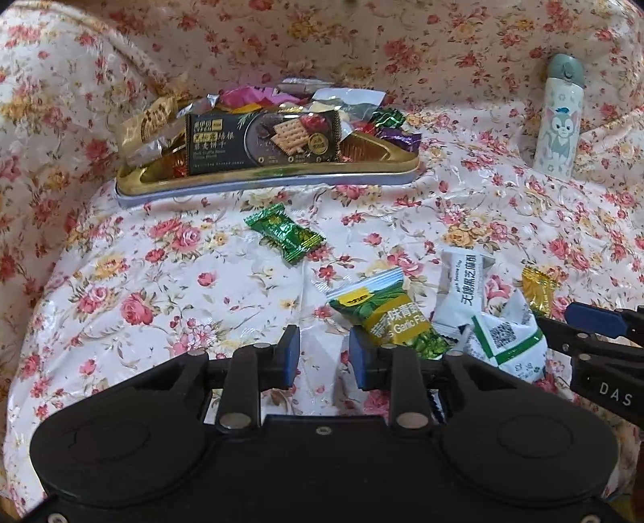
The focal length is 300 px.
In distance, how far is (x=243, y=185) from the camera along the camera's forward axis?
24.0 centimetres

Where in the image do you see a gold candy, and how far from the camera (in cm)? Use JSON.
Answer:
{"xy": [539, 290], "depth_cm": 19.9}

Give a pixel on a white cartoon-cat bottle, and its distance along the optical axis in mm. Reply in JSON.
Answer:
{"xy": [560, 117], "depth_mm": 284}

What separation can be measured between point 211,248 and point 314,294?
0.09 m

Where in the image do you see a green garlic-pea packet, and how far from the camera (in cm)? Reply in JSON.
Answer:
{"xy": [387, 312], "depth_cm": 16.0}

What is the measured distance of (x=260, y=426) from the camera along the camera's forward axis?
0.06 metres

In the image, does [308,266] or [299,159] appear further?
[299,159]

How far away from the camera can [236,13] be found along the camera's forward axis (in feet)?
0.82

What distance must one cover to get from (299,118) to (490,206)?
0.20 metres

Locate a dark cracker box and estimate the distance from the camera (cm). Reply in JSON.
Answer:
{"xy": [262, 139], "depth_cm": 23.7}

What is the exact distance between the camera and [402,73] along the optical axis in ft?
1.12

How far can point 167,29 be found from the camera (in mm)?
257

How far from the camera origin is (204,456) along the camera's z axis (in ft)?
0.15

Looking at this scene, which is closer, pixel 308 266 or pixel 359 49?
pixel 308 266

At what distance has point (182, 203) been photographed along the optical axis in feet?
0.78

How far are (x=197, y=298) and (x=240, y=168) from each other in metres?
0.12

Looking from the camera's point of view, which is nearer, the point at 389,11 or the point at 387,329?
the point at 387,329

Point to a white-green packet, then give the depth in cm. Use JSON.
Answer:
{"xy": [507, 342], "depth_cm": 13.9}

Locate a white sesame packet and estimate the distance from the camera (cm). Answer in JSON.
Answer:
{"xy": [463, 282], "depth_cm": 17.9}

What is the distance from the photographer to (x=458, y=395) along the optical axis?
7.0 centimetres

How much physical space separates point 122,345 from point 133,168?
0.18m

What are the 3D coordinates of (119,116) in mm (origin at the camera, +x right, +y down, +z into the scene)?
(-247, -175, 265)

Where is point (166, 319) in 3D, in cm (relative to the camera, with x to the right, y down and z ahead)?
(-10.5, 3.8, 17.6)
